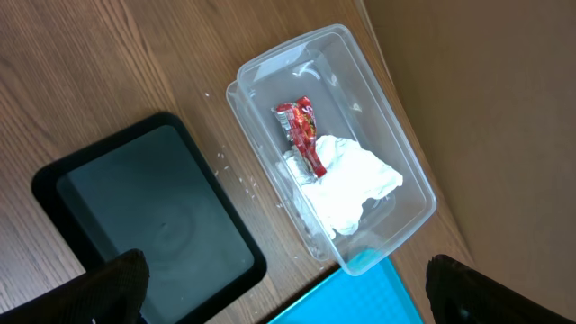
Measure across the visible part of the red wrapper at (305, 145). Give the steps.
Actual size ≈ 12.7 cm
Endpoints: (291, 102), (316, 176)
Size in the image = √((316 − 291)² + (176 − 102)²) = 78 px
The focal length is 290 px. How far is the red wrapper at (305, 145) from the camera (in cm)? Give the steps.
Depth = focal length × actual size / size in the image = 290 × 12.7 / 78 = 47.2 cm
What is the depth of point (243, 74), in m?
0.36
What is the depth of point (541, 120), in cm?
38.0
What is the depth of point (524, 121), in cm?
39.9
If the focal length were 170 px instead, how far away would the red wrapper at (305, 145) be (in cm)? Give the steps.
Depth = focal length × actual size / size in the image = 170 × 12.7 / 78 = 27.7 cm
